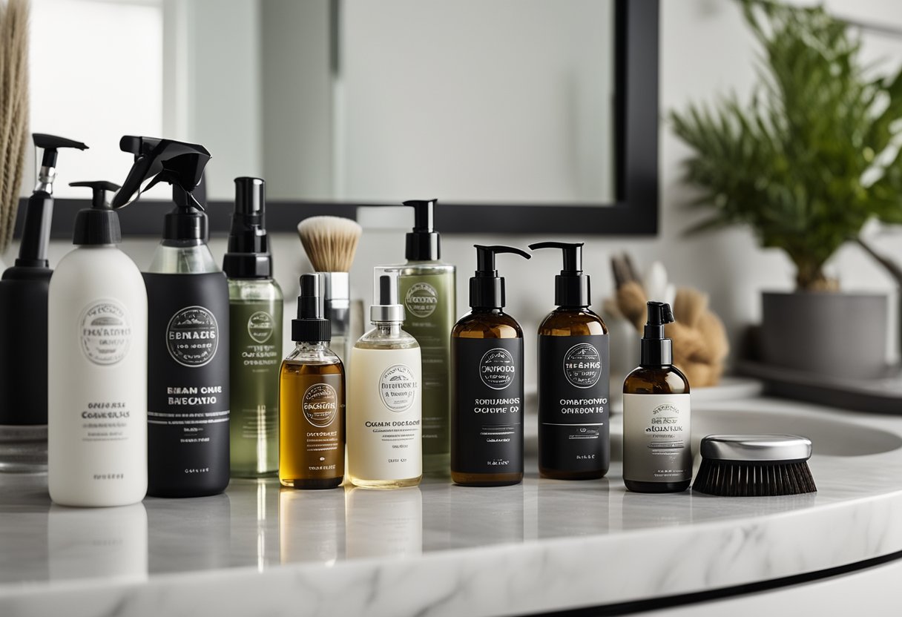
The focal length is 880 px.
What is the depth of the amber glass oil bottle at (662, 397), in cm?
64.1
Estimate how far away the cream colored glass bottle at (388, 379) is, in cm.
65.7
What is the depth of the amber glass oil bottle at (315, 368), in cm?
65.3
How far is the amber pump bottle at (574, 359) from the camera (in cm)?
68.6
